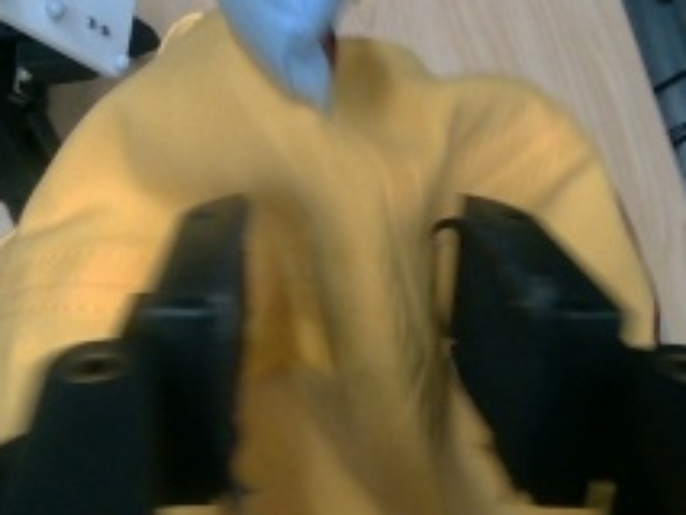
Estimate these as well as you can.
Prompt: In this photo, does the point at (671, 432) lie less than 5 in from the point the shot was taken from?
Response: yes

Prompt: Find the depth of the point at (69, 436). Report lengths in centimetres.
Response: about 5.9 cm

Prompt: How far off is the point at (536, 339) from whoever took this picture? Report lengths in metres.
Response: about 0.076 m

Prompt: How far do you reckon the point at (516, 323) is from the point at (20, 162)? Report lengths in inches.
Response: about 10.6 in

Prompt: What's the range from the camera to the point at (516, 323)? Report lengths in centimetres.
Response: about 8.0 cm

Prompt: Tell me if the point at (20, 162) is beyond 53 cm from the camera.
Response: no

